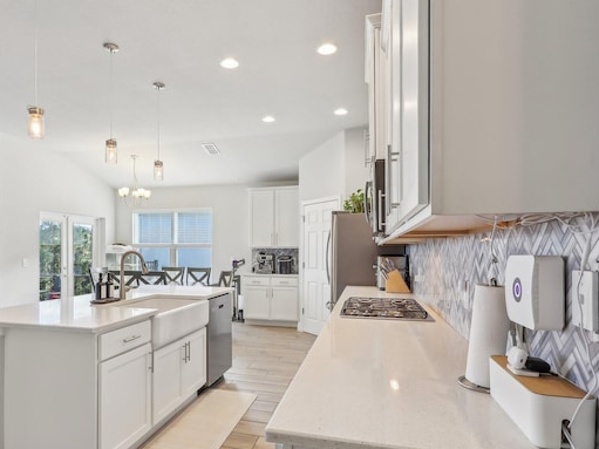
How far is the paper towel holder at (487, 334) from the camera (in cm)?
97.2
